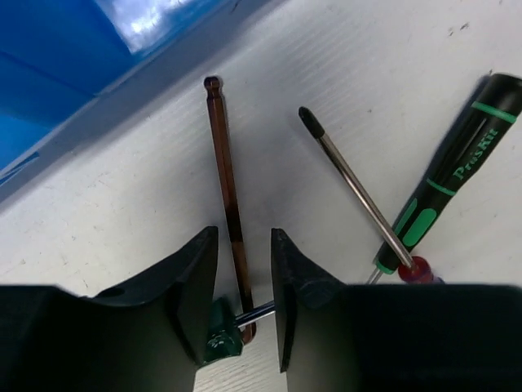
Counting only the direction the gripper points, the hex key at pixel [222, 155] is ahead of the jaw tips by 1.7 cm.
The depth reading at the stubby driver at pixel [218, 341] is 15.8 cm.
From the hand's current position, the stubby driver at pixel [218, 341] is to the left.
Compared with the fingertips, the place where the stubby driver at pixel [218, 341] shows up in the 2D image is lower.
